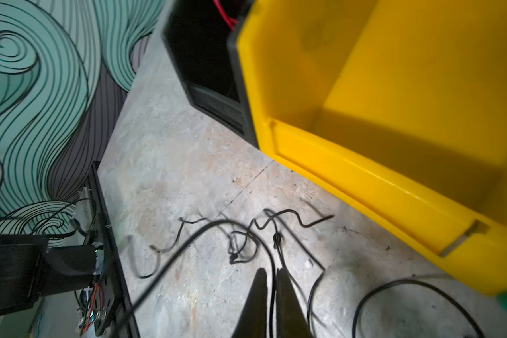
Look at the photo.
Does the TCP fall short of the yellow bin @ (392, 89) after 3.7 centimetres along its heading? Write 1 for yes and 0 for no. 1
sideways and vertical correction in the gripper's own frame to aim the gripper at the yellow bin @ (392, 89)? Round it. Right 8 centimetres, up 7 centimetres.
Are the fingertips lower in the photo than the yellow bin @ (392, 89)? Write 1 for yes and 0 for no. 1.
